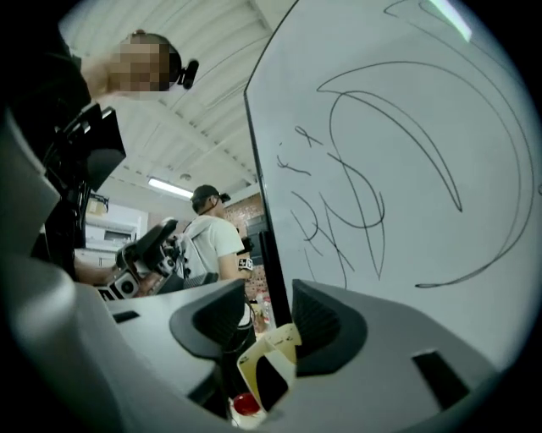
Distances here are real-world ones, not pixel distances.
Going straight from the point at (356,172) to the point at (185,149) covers 248 cm.
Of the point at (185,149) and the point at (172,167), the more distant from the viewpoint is the point at (172,167).
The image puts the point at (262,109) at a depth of 25 cm.
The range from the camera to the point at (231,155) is 221 cm.
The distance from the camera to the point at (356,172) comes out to 10 cm.
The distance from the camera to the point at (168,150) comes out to 165 cm.
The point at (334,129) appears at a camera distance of 11 cm.
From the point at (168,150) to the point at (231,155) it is 113 cm.
